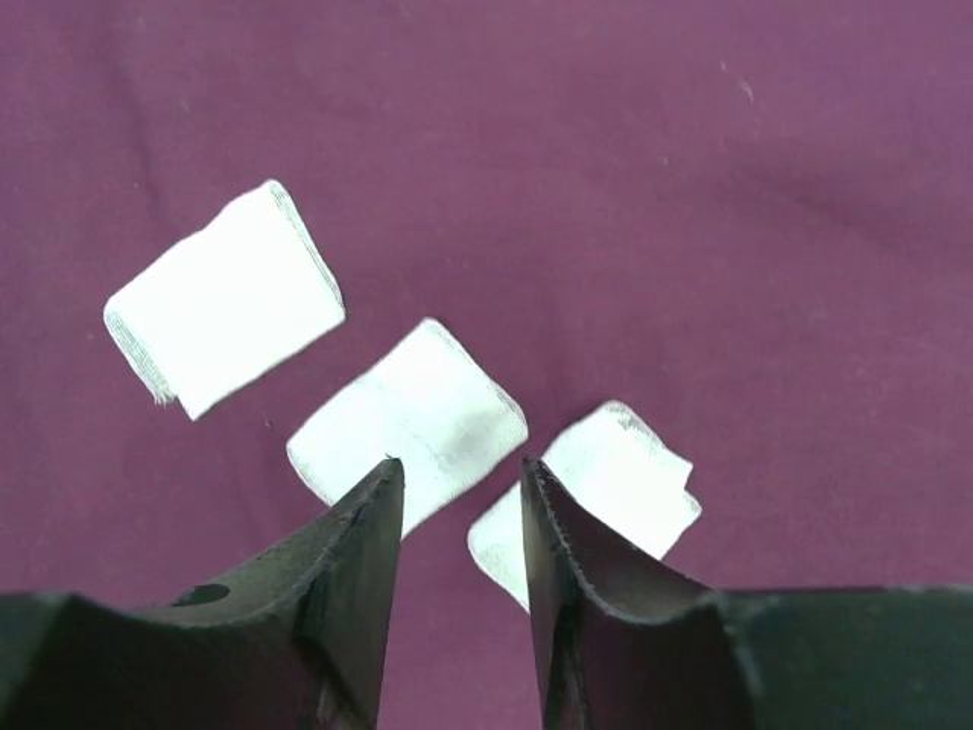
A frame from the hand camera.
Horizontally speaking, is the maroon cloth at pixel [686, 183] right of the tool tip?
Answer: yes
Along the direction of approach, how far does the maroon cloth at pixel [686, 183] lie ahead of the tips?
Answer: 2.8 inches
